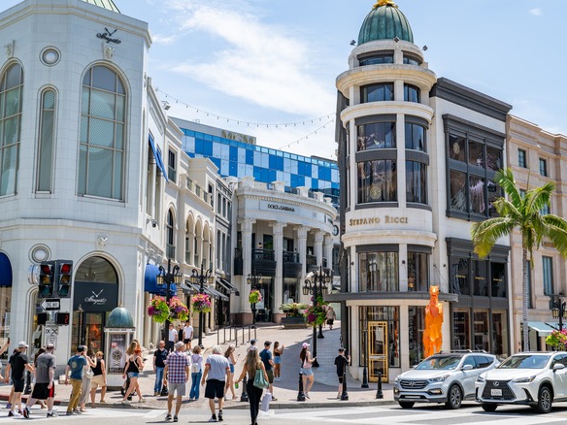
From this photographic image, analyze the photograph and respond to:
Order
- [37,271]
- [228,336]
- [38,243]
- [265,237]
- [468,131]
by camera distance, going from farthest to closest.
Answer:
[265,237]
[228,336]
[468,131]
[38,243]
[37,271]

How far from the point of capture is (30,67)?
2986 cm

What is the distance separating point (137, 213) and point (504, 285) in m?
19.8

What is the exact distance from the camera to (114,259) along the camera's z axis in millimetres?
30146

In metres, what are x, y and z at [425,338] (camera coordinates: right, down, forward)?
(5.80, 5.13, 28.95)

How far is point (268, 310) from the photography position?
68.0 m

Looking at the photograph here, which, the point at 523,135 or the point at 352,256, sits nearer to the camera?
the point at 352,256

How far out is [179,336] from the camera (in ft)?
111

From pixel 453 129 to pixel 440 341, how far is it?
12048 mm

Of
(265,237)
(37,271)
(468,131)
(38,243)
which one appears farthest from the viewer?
(265,237)

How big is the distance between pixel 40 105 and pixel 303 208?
42.0 m

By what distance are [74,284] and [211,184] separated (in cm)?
2891

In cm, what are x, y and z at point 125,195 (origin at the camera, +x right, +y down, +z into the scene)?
(-688, -74, 3094)

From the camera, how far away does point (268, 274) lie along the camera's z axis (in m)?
66.4

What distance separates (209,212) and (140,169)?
2400 centimetres

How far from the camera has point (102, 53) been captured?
30.7 meters

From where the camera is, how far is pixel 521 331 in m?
38.4

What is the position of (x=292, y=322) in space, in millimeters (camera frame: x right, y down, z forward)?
(709, 8483, 54626)

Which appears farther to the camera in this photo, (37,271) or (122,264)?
(122,264)

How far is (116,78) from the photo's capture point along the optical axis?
103ft

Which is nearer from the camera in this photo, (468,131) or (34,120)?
(34,120)

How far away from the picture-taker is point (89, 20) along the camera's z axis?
99.8 ft

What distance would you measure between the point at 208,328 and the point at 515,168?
26.9 metres
